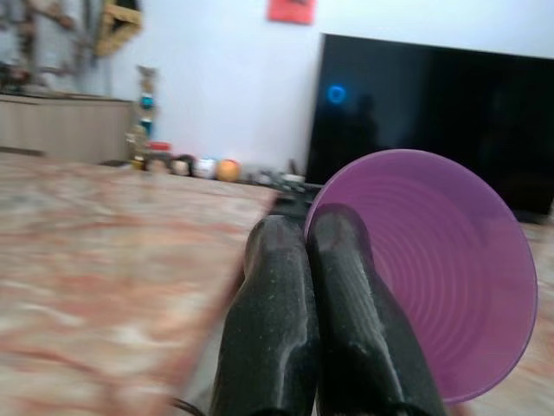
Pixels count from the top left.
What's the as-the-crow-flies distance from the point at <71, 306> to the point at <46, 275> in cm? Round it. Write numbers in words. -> eight centimetres
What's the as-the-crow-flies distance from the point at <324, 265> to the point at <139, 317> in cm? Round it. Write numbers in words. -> thirty-four centimetres
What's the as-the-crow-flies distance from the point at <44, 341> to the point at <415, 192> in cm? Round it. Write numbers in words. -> thirty-four centimetres
